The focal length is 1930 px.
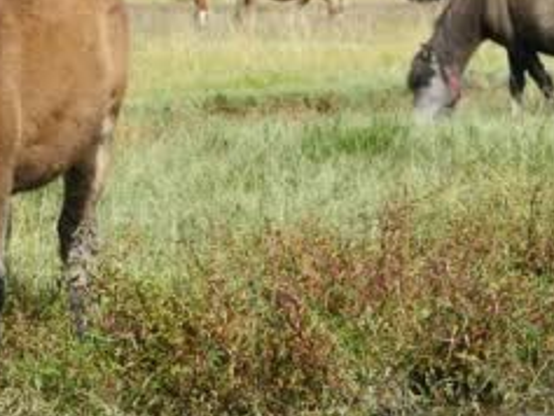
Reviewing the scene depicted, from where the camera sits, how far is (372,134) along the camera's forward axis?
14481 millimetres

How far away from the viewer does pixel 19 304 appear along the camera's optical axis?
8.82 m

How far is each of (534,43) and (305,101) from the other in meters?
2.39

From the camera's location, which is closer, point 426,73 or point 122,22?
point 122,22

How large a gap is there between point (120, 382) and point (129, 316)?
317mm

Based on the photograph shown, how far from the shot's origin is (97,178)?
915 cm

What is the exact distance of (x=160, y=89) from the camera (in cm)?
1977

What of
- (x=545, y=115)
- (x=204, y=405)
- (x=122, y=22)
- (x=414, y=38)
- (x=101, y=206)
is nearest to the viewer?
(x=204, y=405)

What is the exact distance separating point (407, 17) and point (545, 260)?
26.5 metres

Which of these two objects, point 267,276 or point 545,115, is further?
point 545,115

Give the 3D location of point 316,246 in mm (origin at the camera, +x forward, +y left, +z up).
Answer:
(8928, -182, -178)

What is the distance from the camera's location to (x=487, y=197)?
37.1ft

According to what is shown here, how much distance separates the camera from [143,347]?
755 cm

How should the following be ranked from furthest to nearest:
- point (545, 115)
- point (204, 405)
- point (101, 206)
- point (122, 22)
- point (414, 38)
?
1. point (414, 38)
2. point (545, 115)
3. point (101, 206)
4. point (122, 22)
5. point (204, 405)

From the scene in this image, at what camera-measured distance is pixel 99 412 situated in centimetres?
743

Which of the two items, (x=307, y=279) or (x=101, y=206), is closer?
(x=307, y=279)

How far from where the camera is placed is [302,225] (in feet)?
33.0

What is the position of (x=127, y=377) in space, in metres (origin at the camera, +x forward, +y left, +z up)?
(7.55, 0.59, -0.67)

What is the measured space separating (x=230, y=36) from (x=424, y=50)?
28.6 feet

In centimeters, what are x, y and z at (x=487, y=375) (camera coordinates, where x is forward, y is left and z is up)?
(846, -91, -73)

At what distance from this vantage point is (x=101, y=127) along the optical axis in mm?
9001

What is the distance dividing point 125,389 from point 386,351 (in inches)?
51.8

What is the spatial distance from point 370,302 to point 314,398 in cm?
91
